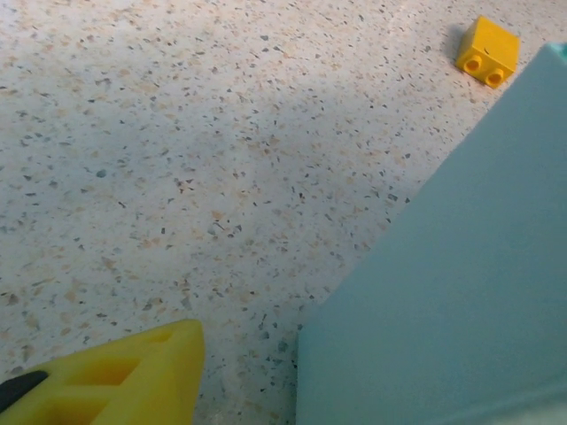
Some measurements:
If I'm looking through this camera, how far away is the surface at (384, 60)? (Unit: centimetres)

20.0 cm

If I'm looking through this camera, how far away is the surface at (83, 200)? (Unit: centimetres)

12.0 cm

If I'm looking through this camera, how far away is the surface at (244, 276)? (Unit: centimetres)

12.4 cm

